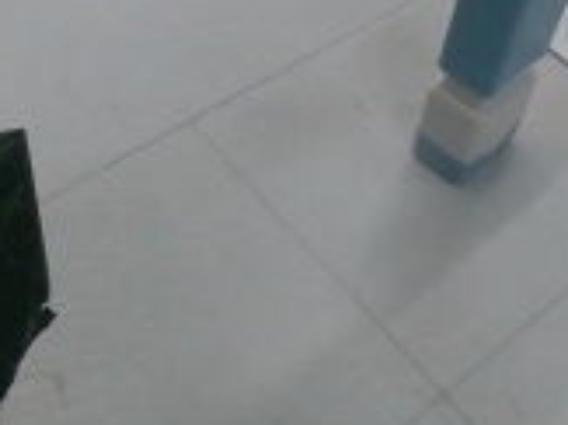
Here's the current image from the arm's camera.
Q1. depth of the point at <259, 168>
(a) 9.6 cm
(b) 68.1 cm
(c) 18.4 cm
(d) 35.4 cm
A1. (c) 18.4 cm

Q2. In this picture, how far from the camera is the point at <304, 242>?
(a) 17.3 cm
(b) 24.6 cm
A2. (a) 17.3 cm

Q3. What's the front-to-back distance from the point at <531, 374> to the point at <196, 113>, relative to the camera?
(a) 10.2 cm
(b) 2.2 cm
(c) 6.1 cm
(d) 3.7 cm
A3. (d) 3.7 cm

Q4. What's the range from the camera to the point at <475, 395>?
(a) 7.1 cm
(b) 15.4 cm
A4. (b) 15.4 cm

